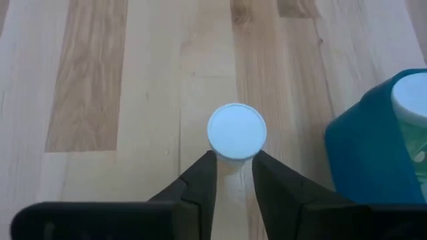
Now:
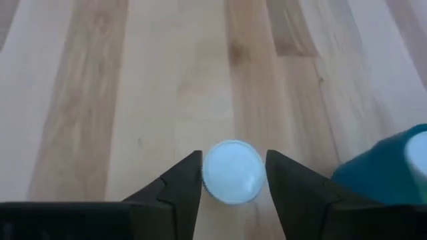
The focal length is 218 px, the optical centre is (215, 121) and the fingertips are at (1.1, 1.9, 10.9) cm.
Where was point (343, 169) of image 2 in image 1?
[336, 122]
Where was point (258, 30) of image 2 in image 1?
out of view
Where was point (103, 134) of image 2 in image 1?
[112, 87]
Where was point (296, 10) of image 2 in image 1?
out of view
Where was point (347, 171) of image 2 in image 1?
[340, 124]
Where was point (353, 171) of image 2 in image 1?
[344, 123]
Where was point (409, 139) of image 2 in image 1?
[395, 83]
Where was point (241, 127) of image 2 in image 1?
[243, 84]
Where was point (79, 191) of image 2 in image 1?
[93, 143]
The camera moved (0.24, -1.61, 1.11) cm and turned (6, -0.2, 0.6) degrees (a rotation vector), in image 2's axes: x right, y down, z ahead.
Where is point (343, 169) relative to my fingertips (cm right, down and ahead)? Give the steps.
In image 1: (336, 122)
Lens distortion: small
Corrected for the turn = (336, 122) rotated by (-6, 0.2, -0.6) degrees = (338, 144)
Parallax in y = 144 - 169 = -25 px
Pixels from centre = 144 - 121 = 23 px
Depth = (focal length * move down - pixels from centre * move ahead) / parallax = (218 * (-1.61) - 23 * 1.11) / (-25) = (-350.98 - 25.53) / (-25) = -376.51 / (-25) = 15.1 cm
Right of the camera = (x - centre x) * depth / focal length = (343 - 215) * 15.1 / 218 = 8.9 cm
Down from the camera = (y - centre y) * depth / focal length = (169 - 121) * 15.1 / 218 = 3.3 cm
From the fingertips = (right, down, depth) - fingertips = (8.9, 3.3, 15.1) - (1.1, 1.9, 10.9) = (7.8, 1.4, 4.2) cm
Would closing now pinch that exact spot? no
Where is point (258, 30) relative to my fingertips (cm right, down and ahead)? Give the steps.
In image 1: out of view, so can't triangulate
Estimated depth ~ 20.1 cm
Right of the camera = (x - centre x) * depth / focal length = (258 - 215) * 20.1 / 218 = 4.0 cm
Down from the camera = (y - centre y) * depth / focal length = (30 - 121) * 20.1 / 218 = -8.4 cm
From the fingertips = (right, down, depth) - fingertips = (4.0, -8.4, 20.1) - (1.1, 1.9, 10.9) = (2.9, -10.3, 9.2) cm
Would closing now pinch that exact spot? no
